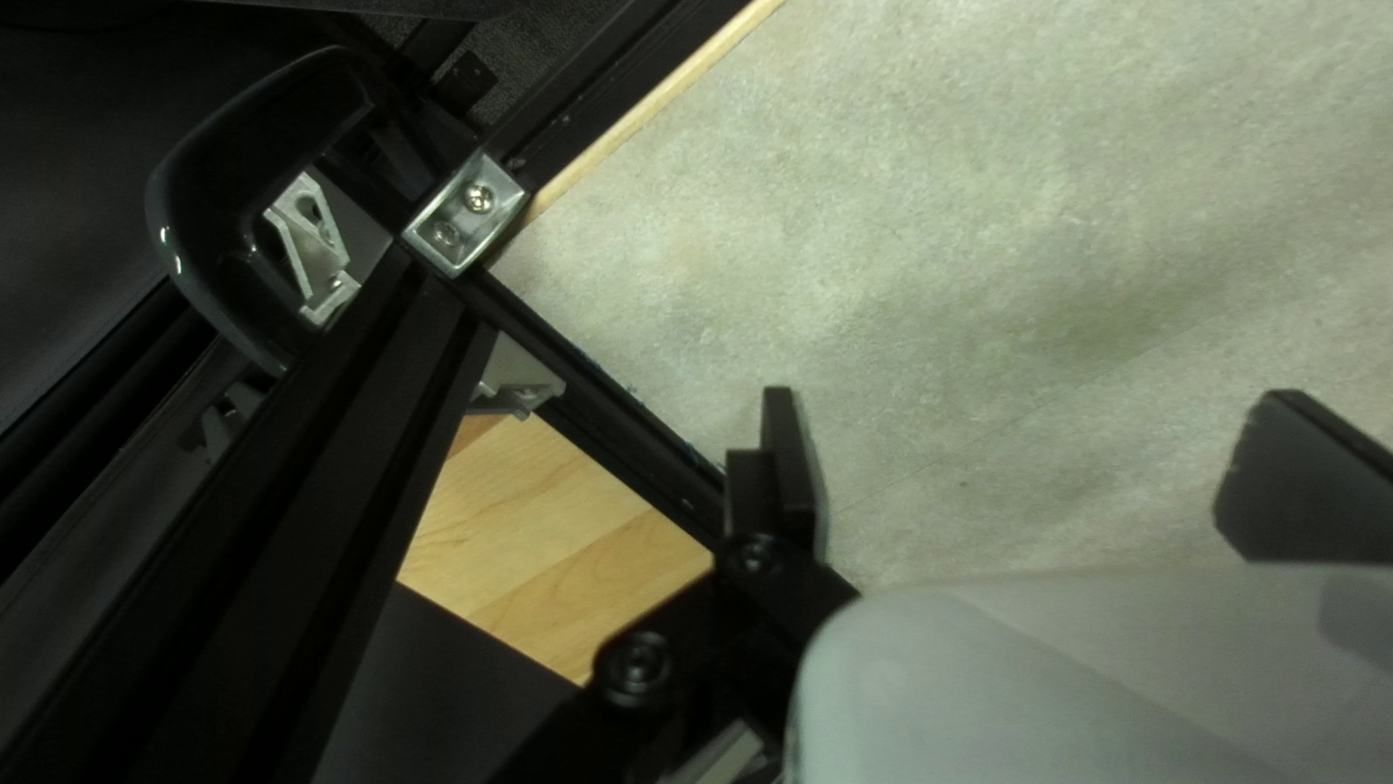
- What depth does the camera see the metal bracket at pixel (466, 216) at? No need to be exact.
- Approx. 23 cm.
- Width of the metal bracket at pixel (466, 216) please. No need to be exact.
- Approx. 2 cm.
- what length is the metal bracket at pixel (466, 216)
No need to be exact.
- Approx. 3 cm.
